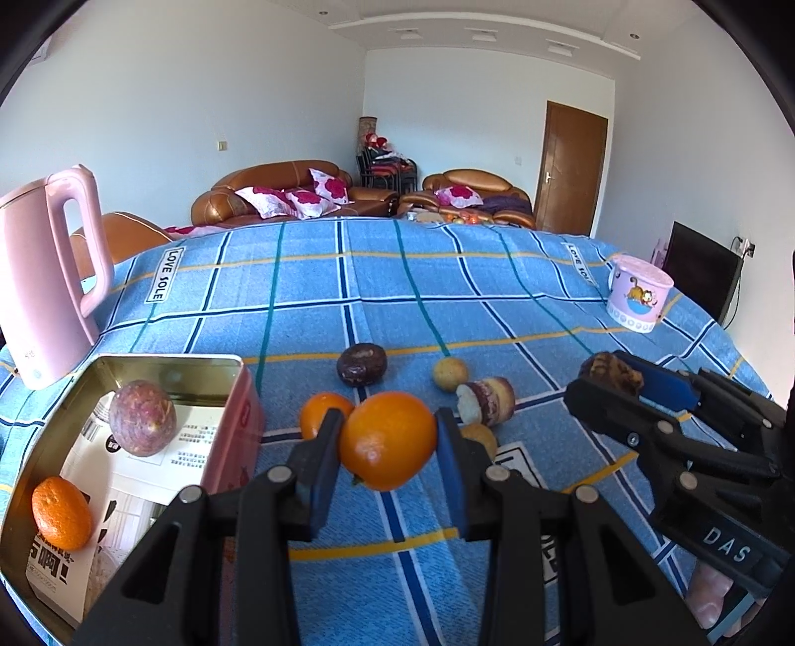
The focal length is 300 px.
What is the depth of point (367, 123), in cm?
361.6
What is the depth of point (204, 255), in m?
0.33
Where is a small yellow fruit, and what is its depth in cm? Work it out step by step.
Location: (449, 373)
Endpoints: (436, 384), (464, 362)
Size in the image = √((464 - 436)² + (384 - 362)²) = 36 px
True size ≈ 2.6 cm
Distance = focal length × true size / size in the image = 300 × 2.6 / 36 = 21.7 cm
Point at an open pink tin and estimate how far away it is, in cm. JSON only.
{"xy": [233, 427], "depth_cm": 13.6}
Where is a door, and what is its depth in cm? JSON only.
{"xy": [571, 164], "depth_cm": 303.9}
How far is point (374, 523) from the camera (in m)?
0.14
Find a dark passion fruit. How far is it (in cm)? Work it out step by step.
Location: (362, 363)
Endpoints: (336, 365), (387, 365)
Size in the image = 387 - 336 = 51 px
True size ≈ 3.7 cm
Distance = focal length × true size / size in the image = 300 × 3.7 / 51 = 21.8 cm
